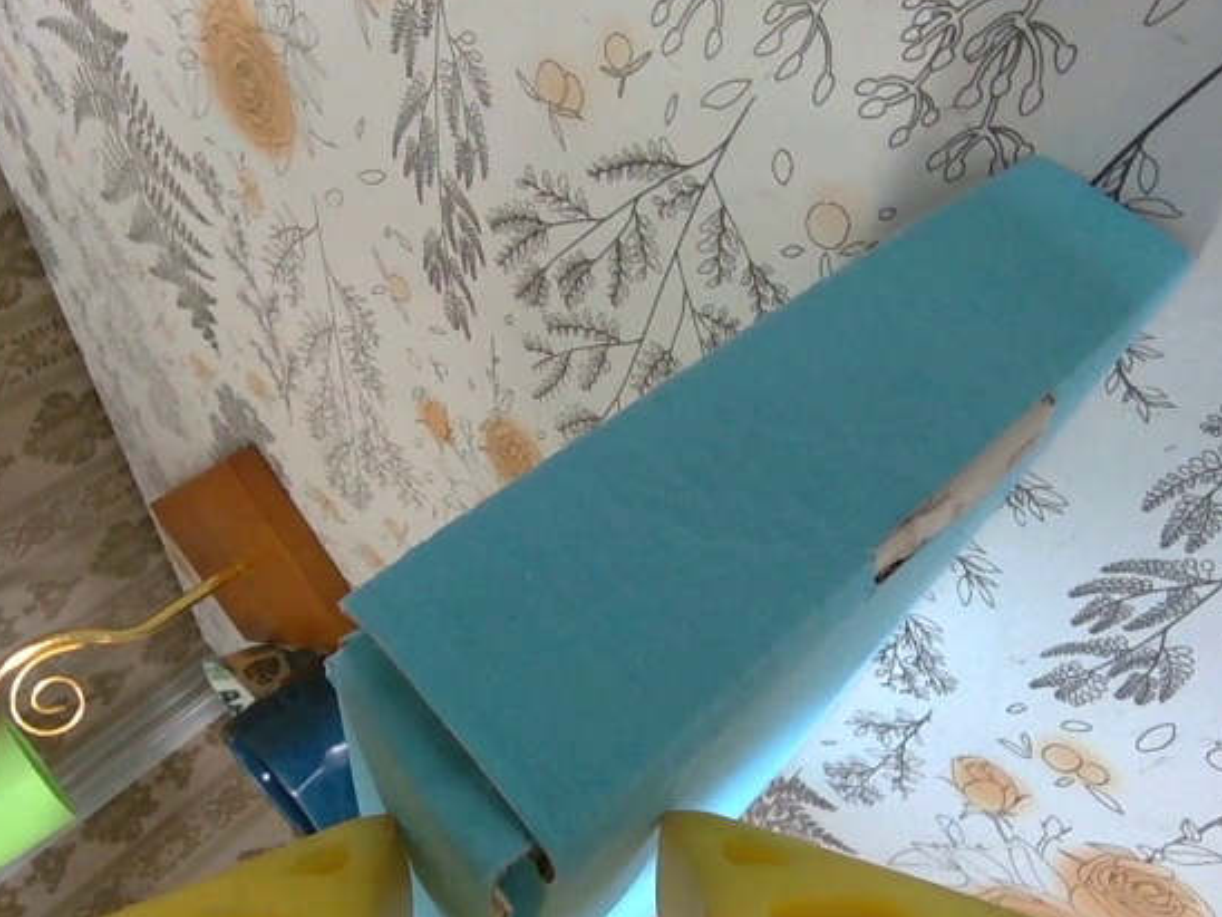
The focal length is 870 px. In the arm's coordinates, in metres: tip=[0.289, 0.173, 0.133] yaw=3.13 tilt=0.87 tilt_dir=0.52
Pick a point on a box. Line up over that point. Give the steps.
Box: pixel (603, 654)
Where the gripper would land: (539, 857)
Gap right in the image ≈ -0.002 m
Gap up in the image ≈ 0.026 m
Image right, in the arm's axes = (cos(yaw), sin(yaw)) = (cos(3.13), sin(3.13)) = (-1.000, 0.012)
Image up, in the arm's axes = (-sin(yaw), cos(yaw)) = (-0.012, -1.000)
Move = gap right × image right + gap up × image up = -0.002 × (-1.000, 0.012) + 0.026 × (-0.012, -1.000) = (0.002, -0.026) m
Target = tip + move = (0.289, 0.173) + (0.002, -0.026) = (0.291, 0.147) m
Length of the move = √(0.002² + (-0.026)²) = 0.026 m
Already lined up (within 0.02 m)? 0.026 ≥ 0.02, so no
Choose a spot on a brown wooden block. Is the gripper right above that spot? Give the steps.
Brown wooden block: pixel (233, 516)
Where the gripper would land: (539, 857)
Gap right in the image ≈ -0.322 m
Gap up in the image ≈ -0.257 m (measured in the arm's xy plane; from this camera angle, the point appears above the landing spot)
Image right, in the arm's axes = (cos(yaw), sin(yaw)) = (cos(3.13), sin(3.13)) = (-1.000, 0.012)
Image up, in the arm's axes = (-sin(yaw), cos(yaw)) = (-0.012, -1.000)
Move = gap right × image right + gap up × image up = -0.322 × (-1.000, 0.012) + (-0.257) × (-0.012, -1.000) = (0.325, 0.253) m
Target = tip + move = (0.289, 0.173) + (0.325, 0.253) = (0.614, 0.426) m
Length of the move = √(0.325² + 0.253²) = 0.412 m
Lined up (within 0.02 m)? 0.412 ≥ 0.02, so no
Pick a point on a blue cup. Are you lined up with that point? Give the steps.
Blue cup: pixel (286, 739)
Where the gripper would land: (539, 857)
Gap right in the image ≈ -0.225 m
Gap up in the image ≈ -0.319 m (measured in the arm's xy plane; from this camera angle, the point appears above the landing spot)
Image right, in the arm's axes = (cos(yaw), sin(yaw)) = (cos(3.13), sin(3.13)) = (-1.000, 0.012)
Image up, in the arm's axes = (-sin(yaw), cos(yaw)) = (-0.012, -1.000)
Move = gap right × image right + gap up × image up = -0.225 × (-1.000, 0.012) + (-0.319) × (-0.012, -1.000) = (0.229, 0.316) m
Target = tip + move = (0.289, 0.173) + (0.229, 0.316) = (0.518, 0.489) m
Length of the move = √(0.229² + 0.316²) = 0.390 m
Lined up (within 0.02 m)? 0.390 ≥ 0.02, so no
